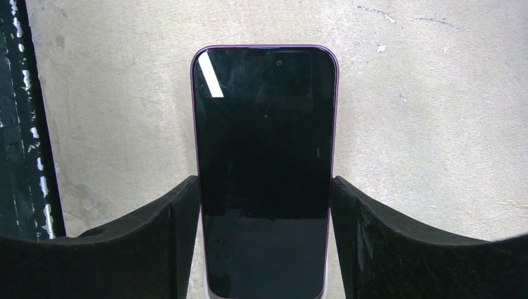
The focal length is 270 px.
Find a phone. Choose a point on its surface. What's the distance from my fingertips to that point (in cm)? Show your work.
Where the fingertips would meet: at (266, 181), depth ≈ 15.0 cm
Phone: at (264, 86), depth ≈ 12.8 cm
Forward = object depth − fingertip depth = 12.8 − 15.0 = -2.2 cm
Right of the fingertips ≈ 0.0 cm
Down from the fingertips ≈ -4.7 cm
Distance = √(forward² + right² + down²) = √((-2.2)² + 0.0² + (-4.7)²) = 5.2 cm
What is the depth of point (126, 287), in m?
0.068
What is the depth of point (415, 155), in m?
0.180
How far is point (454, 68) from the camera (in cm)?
18.3
